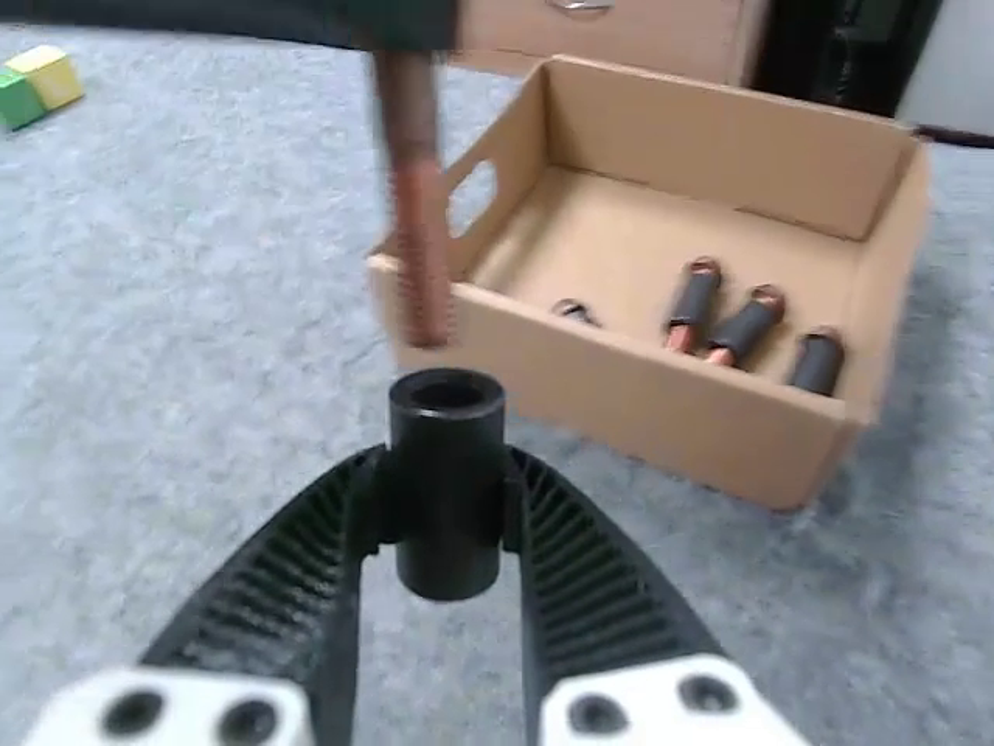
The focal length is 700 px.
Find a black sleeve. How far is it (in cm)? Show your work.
Position in the image: (448, 521)
Endpoints: (441, 369), (441, 600)
Apparent span = 600 - 369 = 231 px
Actual span ~ 4.3 cm
Depth = focal length * actual span / apparent span = 700 * 4.3 / 231 = 13.0 cm
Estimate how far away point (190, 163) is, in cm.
47.3
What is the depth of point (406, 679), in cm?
24.3
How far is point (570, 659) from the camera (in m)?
0.09
